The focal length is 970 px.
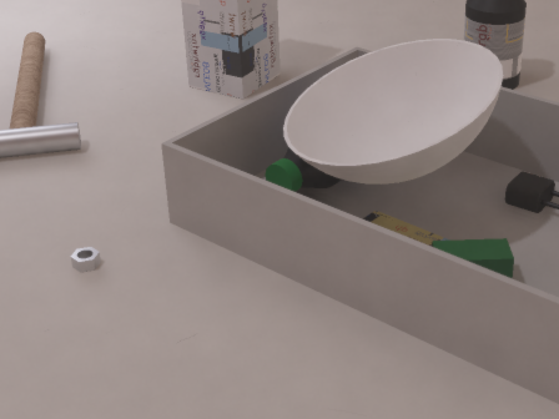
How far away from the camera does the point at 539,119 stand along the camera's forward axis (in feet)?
2.746

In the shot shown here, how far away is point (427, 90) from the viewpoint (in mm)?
834

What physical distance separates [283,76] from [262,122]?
227mm

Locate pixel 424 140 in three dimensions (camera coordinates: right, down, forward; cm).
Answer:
(12.0, -5.7, 79.7)

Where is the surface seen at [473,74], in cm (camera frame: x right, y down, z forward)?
(16.1, -11.2, 79.8)

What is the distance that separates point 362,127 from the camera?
2.750 ft

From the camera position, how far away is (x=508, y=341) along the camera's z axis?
0.623m

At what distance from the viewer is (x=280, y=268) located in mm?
749

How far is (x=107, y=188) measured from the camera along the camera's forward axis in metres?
0.877

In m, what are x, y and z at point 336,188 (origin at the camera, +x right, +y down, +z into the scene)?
(0.050, -0.018, 0.855)

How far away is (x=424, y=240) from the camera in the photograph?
77.8 cm

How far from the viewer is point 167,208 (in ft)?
2.765

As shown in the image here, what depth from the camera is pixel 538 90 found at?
1.025 metres
